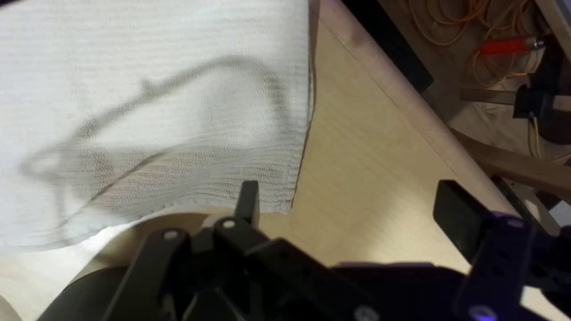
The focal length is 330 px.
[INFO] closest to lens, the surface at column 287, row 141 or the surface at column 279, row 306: The surface at column 279, row 306
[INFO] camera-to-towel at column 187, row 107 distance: 277 millimetres
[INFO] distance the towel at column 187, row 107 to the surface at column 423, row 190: 238 millimetres
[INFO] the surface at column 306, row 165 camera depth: 307 millimetres
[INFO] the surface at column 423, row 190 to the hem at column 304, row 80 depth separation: 49 millimetres
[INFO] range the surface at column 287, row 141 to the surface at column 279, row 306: 203 millimetres
